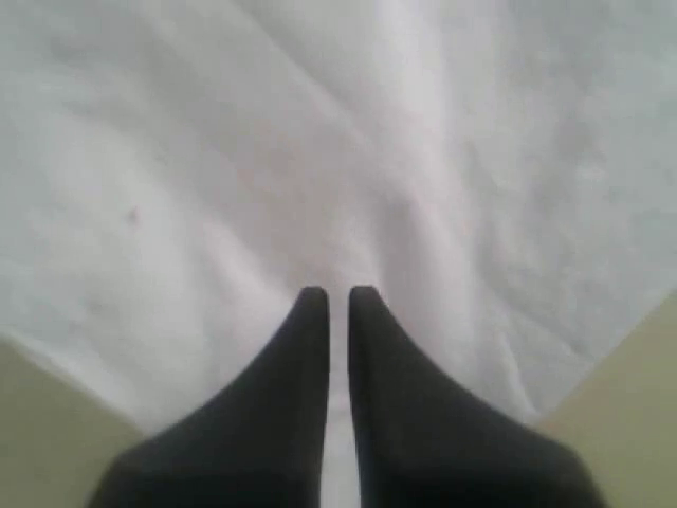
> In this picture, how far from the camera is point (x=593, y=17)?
Approximately 6 inches.
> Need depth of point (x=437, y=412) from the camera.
3 inches.
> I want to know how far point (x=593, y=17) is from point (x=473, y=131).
Best guess: 2 inches.
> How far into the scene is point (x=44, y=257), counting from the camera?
About 6 inches.
